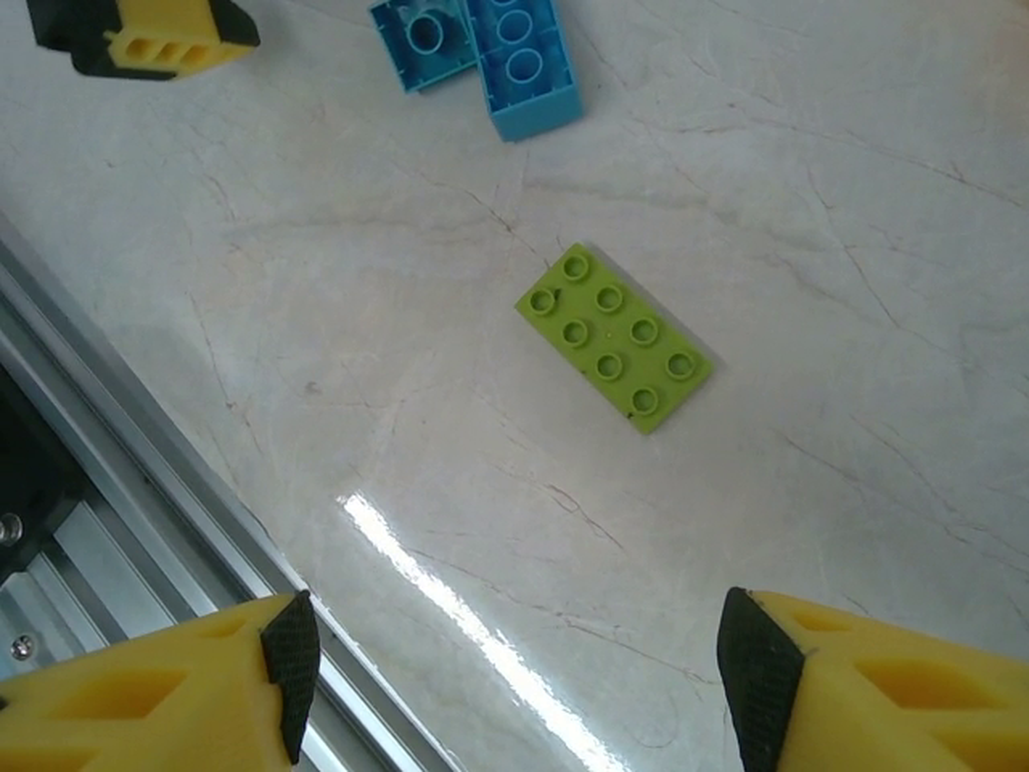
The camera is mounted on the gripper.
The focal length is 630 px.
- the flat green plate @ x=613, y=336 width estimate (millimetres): 32
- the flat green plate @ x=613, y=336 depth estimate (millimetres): 211
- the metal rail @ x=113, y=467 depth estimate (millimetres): 269
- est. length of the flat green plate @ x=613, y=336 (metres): 0.064
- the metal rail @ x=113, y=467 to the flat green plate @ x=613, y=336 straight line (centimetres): 21.8
